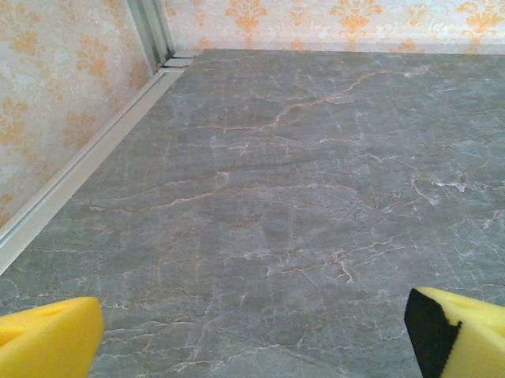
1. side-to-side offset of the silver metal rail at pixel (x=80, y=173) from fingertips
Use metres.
left 0.163
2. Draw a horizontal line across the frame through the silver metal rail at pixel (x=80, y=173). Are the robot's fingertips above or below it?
below
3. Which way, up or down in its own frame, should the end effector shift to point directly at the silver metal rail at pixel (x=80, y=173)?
down
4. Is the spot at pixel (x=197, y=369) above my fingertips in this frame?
no
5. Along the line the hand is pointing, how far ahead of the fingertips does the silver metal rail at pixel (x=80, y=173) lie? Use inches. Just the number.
7.7
